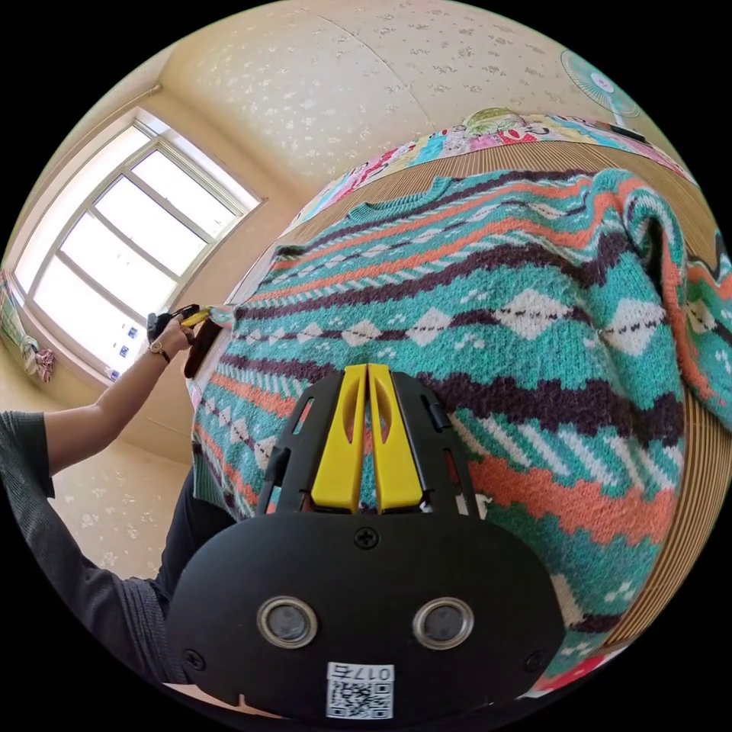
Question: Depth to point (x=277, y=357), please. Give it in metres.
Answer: 0.253 m

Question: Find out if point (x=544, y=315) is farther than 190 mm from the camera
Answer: no

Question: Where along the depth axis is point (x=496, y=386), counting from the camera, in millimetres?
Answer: 102 mm

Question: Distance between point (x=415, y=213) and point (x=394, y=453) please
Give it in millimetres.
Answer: 330 mm

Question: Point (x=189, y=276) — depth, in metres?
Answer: 1.176 m

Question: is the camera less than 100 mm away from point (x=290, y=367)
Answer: no

